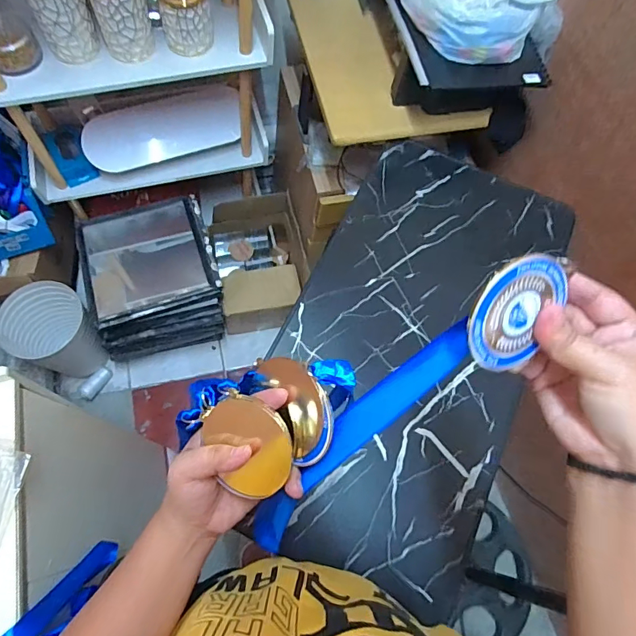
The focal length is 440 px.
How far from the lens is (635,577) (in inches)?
11.48

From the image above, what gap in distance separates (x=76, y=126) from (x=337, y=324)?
0.926m

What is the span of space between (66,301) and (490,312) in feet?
3.968

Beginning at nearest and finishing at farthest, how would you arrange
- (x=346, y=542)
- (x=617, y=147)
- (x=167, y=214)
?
(x=346, y=542)
(x=617, y=147)
(x=167, y=214)

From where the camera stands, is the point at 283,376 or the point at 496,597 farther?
the point at 496,597

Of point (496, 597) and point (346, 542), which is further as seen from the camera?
point (496, 597)

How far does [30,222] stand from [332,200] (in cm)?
81.8

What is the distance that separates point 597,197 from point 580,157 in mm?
85

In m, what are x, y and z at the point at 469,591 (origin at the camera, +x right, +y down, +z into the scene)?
(0.412, 0.754, 1.280)

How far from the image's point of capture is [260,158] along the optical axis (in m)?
1.238

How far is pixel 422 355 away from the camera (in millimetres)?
313

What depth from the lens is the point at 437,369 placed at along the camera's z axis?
309 millimetres

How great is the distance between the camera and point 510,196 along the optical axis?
90.8 centimetres

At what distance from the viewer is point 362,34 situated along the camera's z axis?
3.237ft

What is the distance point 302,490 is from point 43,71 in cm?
104.5

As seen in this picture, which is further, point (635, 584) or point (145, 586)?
point (145, 586)

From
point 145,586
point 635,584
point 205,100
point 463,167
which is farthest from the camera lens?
point 205,100

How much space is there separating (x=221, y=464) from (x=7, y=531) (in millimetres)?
369

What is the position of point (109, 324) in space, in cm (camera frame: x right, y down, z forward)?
(-57.1, 1.7, 117.1)

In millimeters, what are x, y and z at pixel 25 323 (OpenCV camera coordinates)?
(-787, 15, 1132)

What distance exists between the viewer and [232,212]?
1.422 meters

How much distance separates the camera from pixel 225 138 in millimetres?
1230

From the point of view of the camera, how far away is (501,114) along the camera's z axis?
1.012 m
